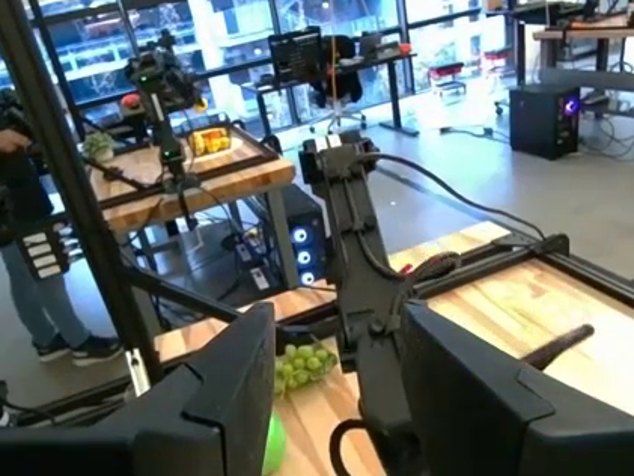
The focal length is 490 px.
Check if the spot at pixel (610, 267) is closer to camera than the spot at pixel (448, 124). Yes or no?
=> yes
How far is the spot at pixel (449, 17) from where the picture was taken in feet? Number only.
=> 17.2
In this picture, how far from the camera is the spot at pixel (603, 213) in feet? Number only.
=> 9.7
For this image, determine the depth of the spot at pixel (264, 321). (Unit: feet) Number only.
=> 0.3
